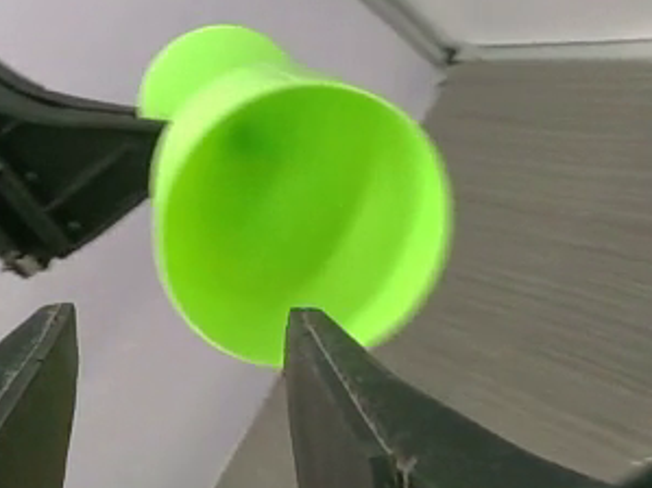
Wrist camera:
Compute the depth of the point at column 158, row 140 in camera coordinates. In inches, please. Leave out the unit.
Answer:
14.6
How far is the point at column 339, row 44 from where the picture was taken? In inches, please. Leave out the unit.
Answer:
39.5
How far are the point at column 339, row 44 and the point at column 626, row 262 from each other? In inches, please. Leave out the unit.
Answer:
17.0
